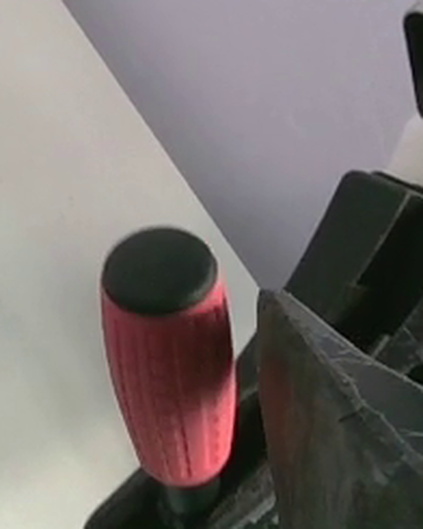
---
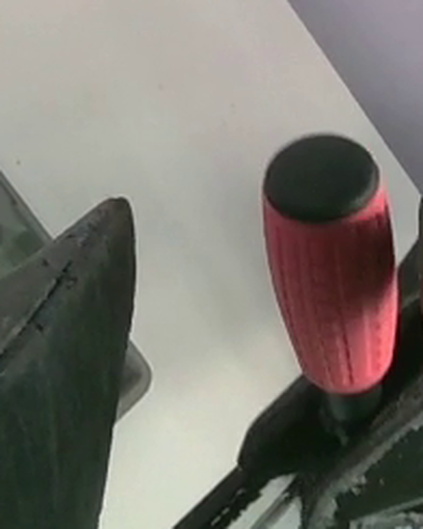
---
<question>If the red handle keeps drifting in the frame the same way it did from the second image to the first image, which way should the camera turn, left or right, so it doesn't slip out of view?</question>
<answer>Left.</answer>
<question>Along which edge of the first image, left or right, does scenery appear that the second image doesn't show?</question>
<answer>Right.</answer>
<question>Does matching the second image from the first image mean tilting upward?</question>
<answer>No.</answer>
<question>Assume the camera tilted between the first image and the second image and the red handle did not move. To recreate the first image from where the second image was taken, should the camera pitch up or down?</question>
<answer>Up.</answer>
